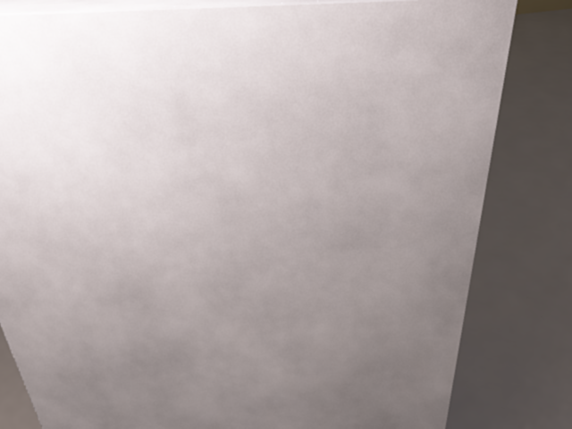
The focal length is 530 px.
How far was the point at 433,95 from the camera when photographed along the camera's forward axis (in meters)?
0.261

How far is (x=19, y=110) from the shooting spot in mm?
276

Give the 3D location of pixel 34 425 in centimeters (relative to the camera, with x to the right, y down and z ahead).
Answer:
(-30.1, 25.3, 62.8)

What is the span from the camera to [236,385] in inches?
14.60

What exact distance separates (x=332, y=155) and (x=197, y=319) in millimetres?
143

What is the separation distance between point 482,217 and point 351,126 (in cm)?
81.0

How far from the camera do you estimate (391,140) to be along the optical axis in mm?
274

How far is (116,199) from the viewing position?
0.985 feet

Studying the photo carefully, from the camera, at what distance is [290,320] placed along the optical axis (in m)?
0.338

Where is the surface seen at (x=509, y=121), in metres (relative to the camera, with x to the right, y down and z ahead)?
(0.604, -0.250, 1.431)

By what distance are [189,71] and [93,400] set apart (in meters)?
0.261

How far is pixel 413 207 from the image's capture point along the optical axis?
293 millimetres

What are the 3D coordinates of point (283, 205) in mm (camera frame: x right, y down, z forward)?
(-1, -5, 296)

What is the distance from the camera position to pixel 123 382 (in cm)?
37.6

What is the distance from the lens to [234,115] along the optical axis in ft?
0.891

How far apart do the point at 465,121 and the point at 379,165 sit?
48 millimetres
